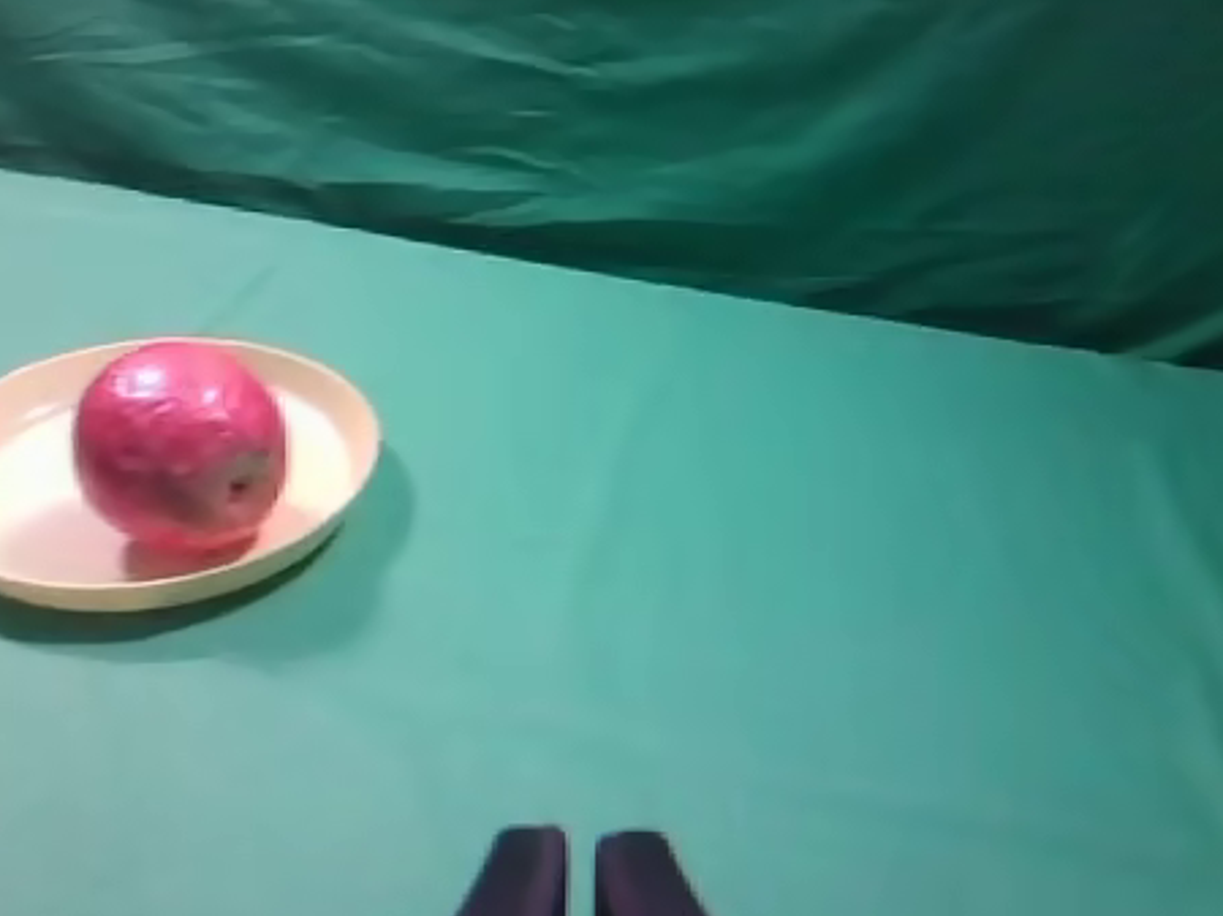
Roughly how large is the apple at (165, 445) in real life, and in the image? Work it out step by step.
Actual size ≈ 7.5 cm
Opposite edges: (74, 445), (286, 445)
Size in the image = 286 − 74 = 212 px
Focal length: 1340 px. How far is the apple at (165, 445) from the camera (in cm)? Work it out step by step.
Depth = focal length × actual size / size in the image = 1340 × 7.5 / 212 = 47.4 cm
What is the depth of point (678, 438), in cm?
62.0
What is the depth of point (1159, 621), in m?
0.529
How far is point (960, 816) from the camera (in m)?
0.443
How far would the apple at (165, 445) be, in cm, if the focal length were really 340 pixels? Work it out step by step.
Depth = focal length × actual size / size in the image = 340 × 7.5 / 212 = 12.0 cm
